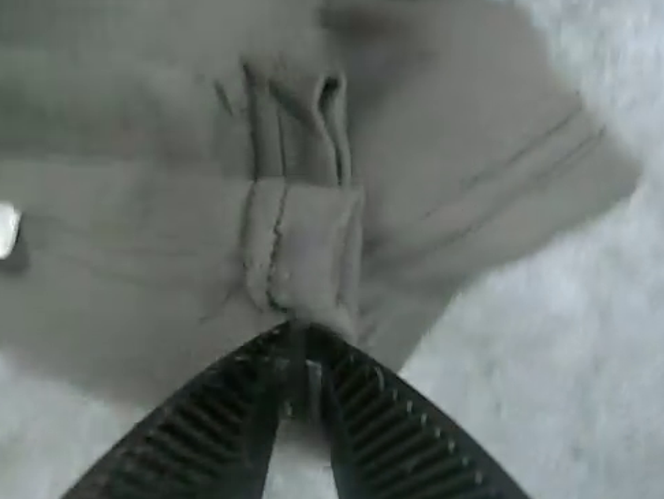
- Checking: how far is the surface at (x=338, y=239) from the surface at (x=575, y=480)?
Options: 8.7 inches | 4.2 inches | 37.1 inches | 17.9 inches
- 4.2 inches
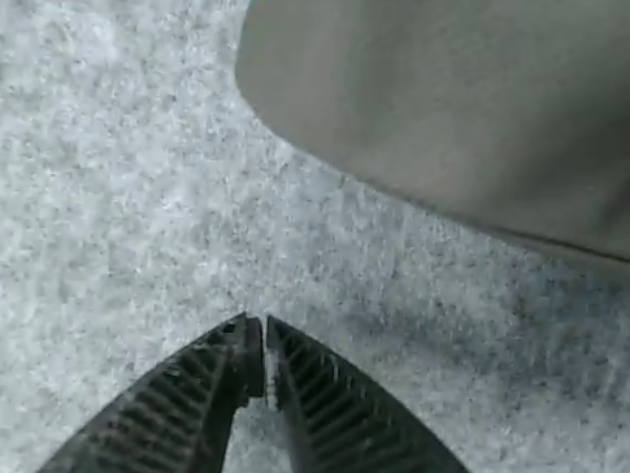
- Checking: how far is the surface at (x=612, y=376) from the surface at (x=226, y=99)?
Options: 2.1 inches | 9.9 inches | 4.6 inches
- 4.6 inches
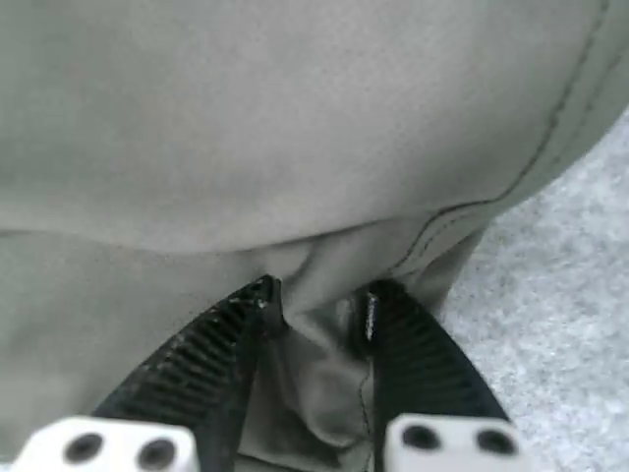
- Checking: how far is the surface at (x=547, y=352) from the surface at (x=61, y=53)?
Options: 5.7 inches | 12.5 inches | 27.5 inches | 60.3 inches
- 5.7 inches
